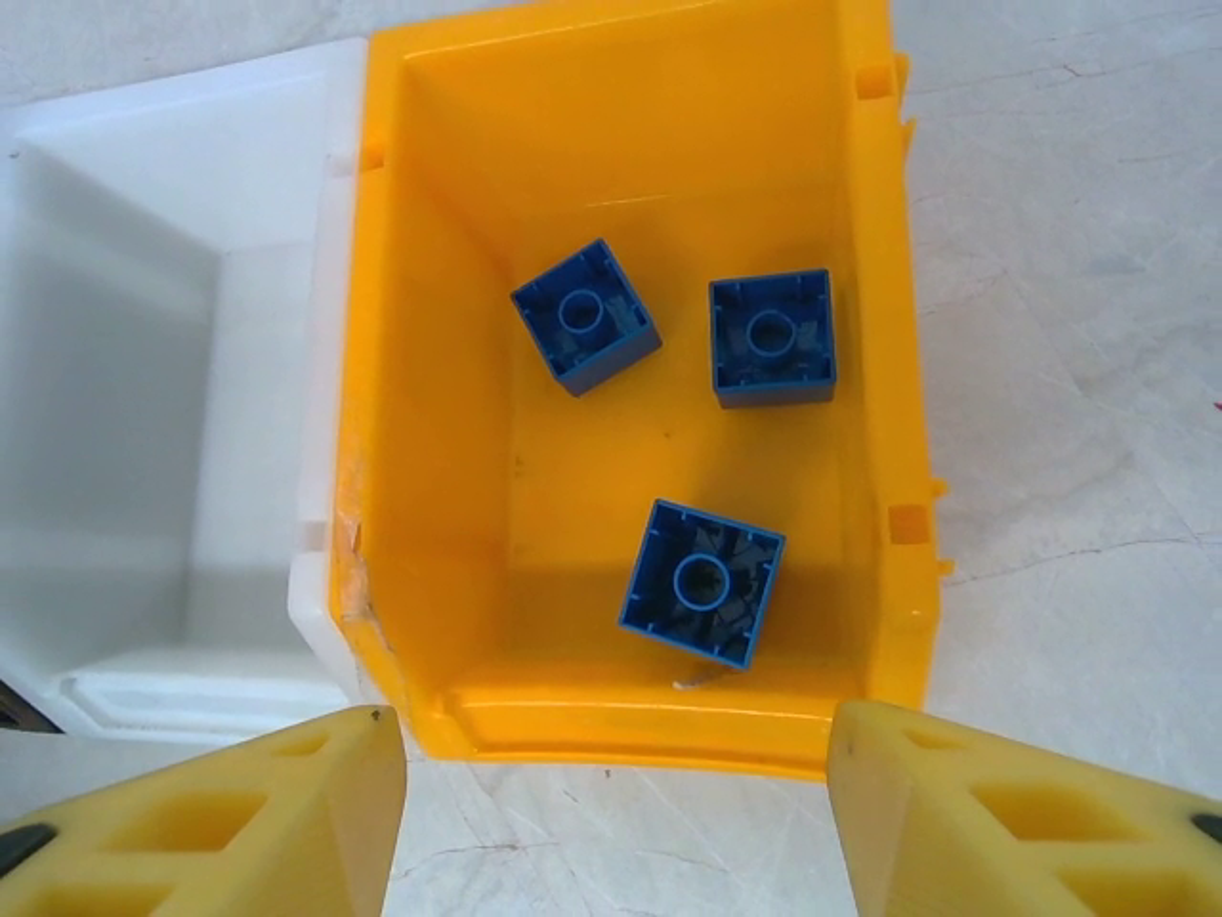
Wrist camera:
In a left-to-right scan of the image, is the white bin at (176, 211) met after or before the midpoint?

before

If the image is split into two equal columns numbered 0 and 1 from the left, which holds the white bin at (176, 211), column 1 or column 0?

column 0

